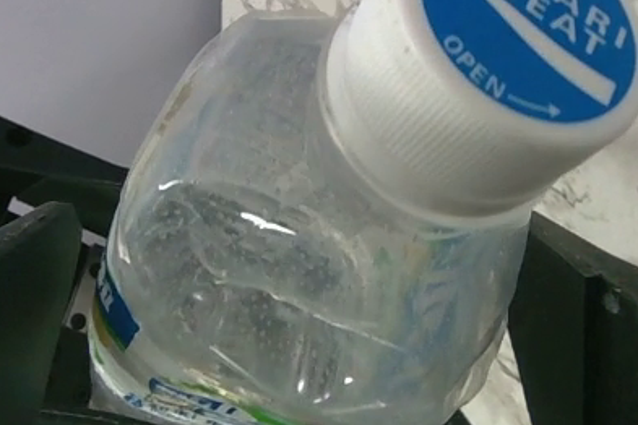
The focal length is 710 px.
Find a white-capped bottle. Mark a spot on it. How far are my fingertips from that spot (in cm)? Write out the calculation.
Where the fingertips would meet: at (279, 211), depth ~ 14.9 cm
White-capped bottle: at (361, 143), depth ~ 8.9 cm
Ahead = object depth - fingertip depth = 8.9 - 14.9 = -6.0 cm
Right of the fingertips ~ 1.3 cm
Down from the fingertips ~ -1.6 cm
Straight-line distance = sqrt(ahead**2 + right**2 + down**2) = sqrt((-6.0)**2 + 1.3**2 + (-1.6)**2) = 6.3 cm
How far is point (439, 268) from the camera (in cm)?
10.2
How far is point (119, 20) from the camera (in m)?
0.699
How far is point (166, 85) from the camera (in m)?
0.766
